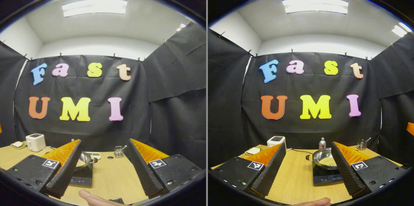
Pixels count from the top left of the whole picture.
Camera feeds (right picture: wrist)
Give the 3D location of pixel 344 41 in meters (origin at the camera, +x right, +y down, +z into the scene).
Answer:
(0.745, -1.591, 1.529)

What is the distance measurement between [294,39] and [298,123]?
186.0cm

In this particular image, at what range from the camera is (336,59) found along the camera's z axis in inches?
46.88

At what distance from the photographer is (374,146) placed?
2.673ft

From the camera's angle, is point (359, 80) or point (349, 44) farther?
point (349, 44)

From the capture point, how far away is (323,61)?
115.3 cm

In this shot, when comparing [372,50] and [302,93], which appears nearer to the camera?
[302,93]

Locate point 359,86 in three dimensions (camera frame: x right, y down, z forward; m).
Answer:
(0.626, -0.241, 1.036)

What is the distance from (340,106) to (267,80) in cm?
94.9

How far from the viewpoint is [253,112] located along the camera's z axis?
0.894m

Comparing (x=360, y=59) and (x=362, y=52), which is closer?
(x=360, y=59)

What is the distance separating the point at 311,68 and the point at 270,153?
1181mm

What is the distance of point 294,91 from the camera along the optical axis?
1.024 meters

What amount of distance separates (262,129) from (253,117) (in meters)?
0.183

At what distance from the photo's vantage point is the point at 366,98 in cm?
100.9

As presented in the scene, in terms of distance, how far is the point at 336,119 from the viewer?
976 millimetres

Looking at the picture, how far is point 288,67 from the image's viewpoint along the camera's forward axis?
3.542 feet
